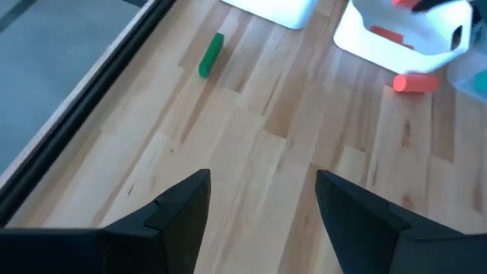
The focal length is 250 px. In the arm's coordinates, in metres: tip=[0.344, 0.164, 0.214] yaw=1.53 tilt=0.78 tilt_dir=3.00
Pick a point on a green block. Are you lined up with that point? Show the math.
Green block: at (215, 46)
Where the gripper would land if lowered vertically: (236, 228)
Gap right in the picture: about -0.040 m
Gap up in the picture: about 0.272 m
Picture right, in the arm's axes = (cos(yaw), sin(yaw)) = (cos(1.53), sin(1.53)) = (0.041, 0.999)
Picture up, in the arm's axes = (-sin(yaw), cos(yaw)) = (-0.999, 0.041)
Move = gap right * picture right + gap up * picture up = -0.040 * (0.041, 0.999) + 0.272 * (-0.999, 0.041) = (-0.273, -0.029) m
New position = tip + move = (0.344, 0.164) + (-0.273, -0.029) = (0.071, 0.135) m
Length of the move = sqrt((-0.273)^2 + (-0.029)^2) = 0.275 m
Lined up (within 0.02 m)? 0.275 >= 0.02, so no
